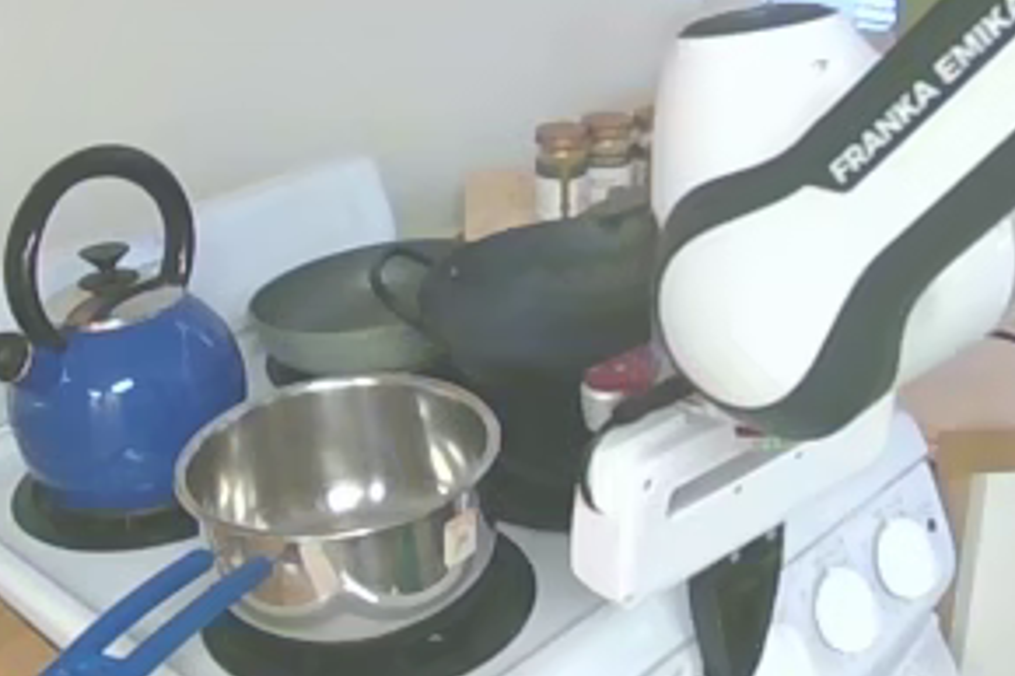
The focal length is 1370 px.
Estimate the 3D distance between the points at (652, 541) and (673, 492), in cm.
2.4
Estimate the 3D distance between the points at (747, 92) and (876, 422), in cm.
22.8
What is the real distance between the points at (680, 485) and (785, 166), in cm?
20.7
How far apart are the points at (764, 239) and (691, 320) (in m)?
0.042
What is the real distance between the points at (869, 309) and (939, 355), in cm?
6.6
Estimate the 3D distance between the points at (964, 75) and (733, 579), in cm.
33.7
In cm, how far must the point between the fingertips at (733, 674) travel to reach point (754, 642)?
2.7
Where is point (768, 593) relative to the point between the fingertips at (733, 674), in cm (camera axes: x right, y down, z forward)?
1.3, -4.7, -2.1
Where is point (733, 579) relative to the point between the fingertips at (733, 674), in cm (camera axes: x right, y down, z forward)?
-1.1, -5.9, -4.4
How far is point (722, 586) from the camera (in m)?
0.673
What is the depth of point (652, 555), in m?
0.616
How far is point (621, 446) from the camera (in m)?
0.604
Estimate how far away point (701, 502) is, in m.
0.628
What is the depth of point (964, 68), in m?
0.405
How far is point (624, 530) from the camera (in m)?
0.601
